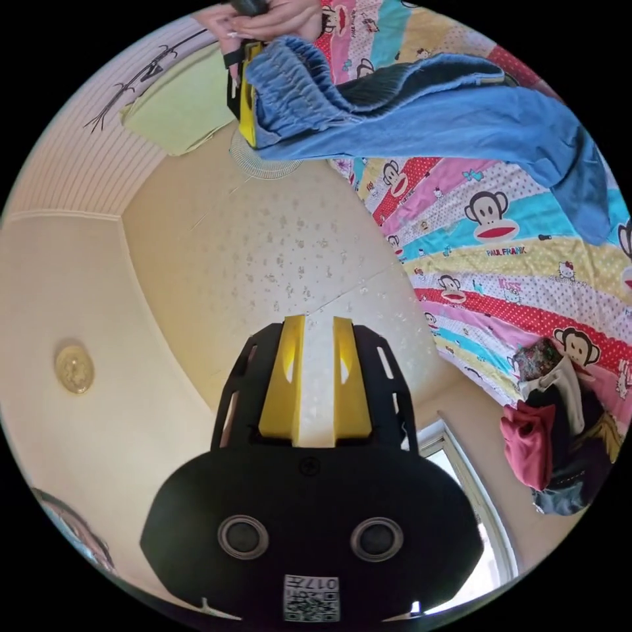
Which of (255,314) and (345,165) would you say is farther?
(255,314)

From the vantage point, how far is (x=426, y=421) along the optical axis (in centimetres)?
150.6

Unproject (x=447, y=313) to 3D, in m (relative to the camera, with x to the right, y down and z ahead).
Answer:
(0.840, -0.064, 1.041)

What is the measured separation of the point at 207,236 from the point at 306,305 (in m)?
1.179

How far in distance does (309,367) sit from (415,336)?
99.3 cm

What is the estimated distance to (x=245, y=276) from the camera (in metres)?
1.538

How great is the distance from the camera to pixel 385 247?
133.5 cm

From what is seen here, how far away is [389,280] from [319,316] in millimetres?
644

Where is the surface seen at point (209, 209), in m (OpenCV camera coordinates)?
(-1.058, -1.103, 1.408)

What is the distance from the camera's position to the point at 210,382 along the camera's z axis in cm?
187.1

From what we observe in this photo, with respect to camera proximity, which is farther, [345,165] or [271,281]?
[271,281]

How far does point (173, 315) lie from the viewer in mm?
1725

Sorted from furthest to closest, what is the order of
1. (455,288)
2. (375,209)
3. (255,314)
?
1. (255,314)
2. (375,209)
3. (455,288)

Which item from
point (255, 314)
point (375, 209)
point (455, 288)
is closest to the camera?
point (455, 288)

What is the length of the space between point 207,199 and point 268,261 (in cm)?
96.5

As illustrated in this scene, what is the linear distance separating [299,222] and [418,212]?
93.1 cm

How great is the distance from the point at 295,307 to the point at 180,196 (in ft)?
5.915

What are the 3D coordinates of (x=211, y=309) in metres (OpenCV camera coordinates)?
(-1.052, -0.135, 1.649)

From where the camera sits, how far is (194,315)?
5.541ft

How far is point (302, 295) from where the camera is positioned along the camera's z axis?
1521 mm

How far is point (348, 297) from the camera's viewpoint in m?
1.479

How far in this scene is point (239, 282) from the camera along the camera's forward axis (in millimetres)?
1555
